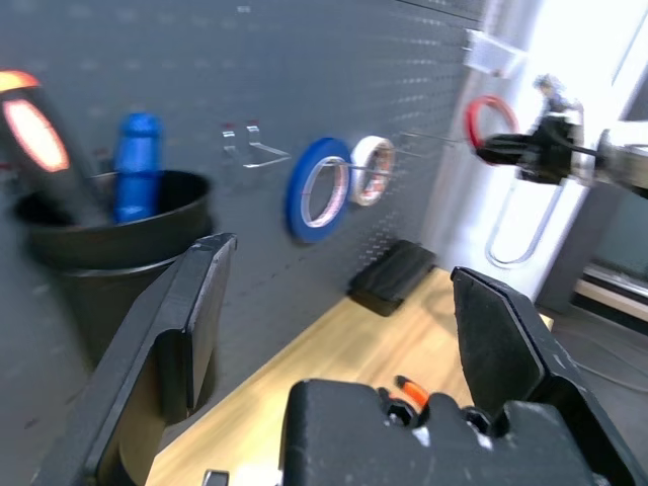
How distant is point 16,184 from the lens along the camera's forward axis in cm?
19.6

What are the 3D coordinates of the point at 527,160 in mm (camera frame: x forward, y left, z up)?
(436, -229, 94)

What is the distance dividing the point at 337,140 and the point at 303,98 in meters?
0.067

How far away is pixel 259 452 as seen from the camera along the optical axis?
42.3cm

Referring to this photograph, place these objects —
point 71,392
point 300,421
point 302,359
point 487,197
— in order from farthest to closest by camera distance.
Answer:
point 487,197, point 302,359, point 71,392, point 300,421

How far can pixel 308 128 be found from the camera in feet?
1.287

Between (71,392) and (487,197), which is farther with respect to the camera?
(487,197)

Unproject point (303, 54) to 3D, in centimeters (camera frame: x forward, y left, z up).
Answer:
(35.2, 1.4, 16.9)

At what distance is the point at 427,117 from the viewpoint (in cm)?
65.7

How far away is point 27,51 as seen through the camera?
0.190m

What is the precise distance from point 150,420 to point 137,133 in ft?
0.522

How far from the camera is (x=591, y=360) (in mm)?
1461

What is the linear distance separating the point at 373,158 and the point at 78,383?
0.391 meters

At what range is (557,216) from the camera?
94.3cm

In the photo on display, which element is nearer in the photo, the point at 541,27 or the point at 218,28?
the point at 218,28

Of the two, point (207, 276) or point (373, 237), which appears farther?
point (373, 237)

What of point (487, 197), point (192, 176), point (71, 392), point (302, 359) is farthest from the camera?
point (487, 197)

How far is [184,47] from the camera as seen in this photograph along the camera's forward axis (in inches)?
10.09

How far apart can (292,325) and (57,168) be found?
1.227 feet

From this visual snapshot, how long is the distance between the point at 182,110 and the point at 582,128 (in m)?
0.378

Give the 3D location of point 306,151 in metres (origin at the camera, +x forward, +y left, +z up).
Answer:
(0.401, 0.013, 0.095)

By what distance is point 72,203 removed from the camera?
179 mm

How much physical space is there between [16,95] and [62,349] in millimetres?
159
